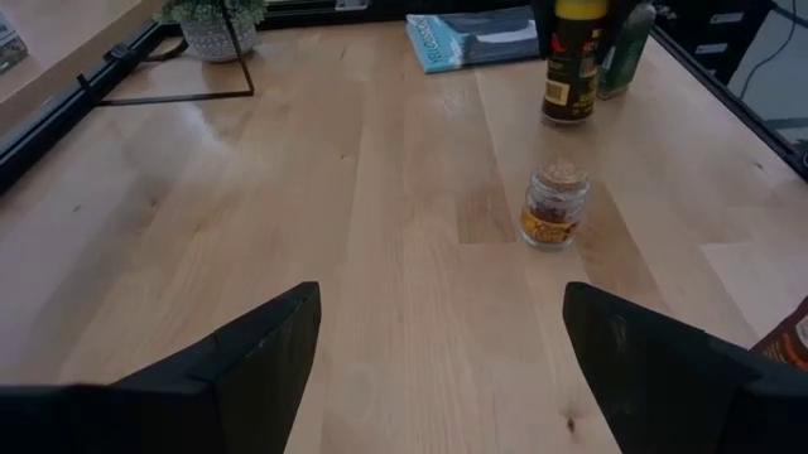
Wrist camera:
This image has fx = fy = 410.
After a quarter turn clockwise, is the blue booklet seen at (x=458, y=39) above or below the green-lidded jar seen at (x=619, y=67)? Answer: above
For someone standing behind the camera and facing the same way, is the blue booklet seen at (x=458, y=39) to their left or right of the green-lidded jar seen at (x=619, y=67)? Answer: left
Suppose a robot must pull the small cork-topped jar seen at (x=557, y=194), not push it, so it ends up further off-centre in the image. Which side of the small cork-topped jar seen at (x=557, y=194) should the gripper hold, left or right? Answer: right
